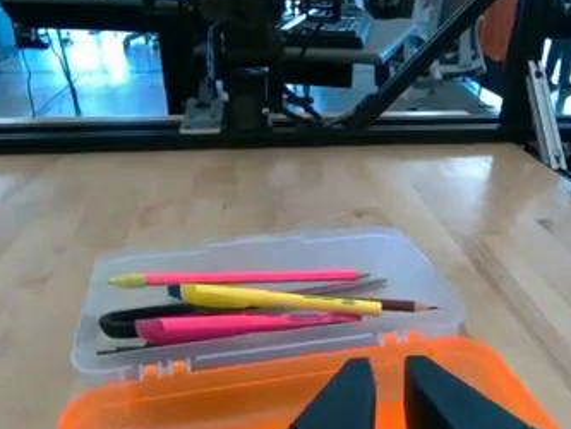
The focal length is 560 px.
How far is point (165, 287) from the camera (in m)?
0.406
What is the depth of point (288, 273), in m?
0.404
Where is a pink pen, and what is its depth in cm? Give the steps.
Position in the image: (174, 330)
Edges: (138, 333), (348, 315)
Span in the image = √((348 − 138)² + (333 − 315)²) = 211 px
Physical span ≈ 12.8 cm
Depth = focal length × physical span / span in the image = 560 × 12.8 / 211 = 34.0 cm
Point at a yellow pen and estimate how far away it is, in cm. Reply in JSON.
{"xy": [208, 296], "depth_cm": 36.8}
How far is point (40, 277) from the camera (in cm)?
42.8
